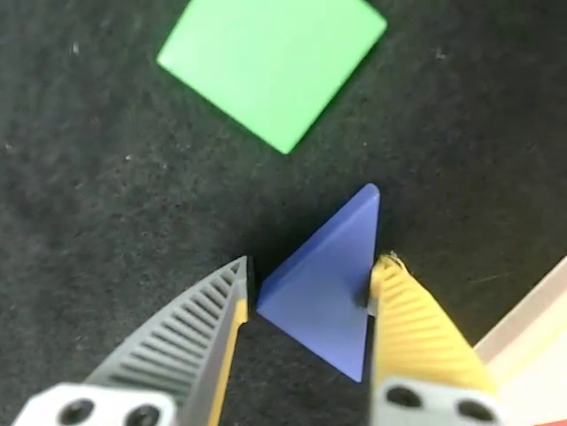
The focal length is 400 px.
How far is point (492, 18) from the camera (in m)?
0.09
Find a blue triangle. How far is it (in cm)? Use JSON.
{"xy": [323, 294], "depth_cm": 10.9}
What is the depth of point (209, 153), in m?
0.10
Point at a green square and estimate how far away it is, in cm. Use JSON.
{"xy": [270, 62], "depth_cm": 8.3}
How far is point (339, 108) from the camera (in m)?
0.10
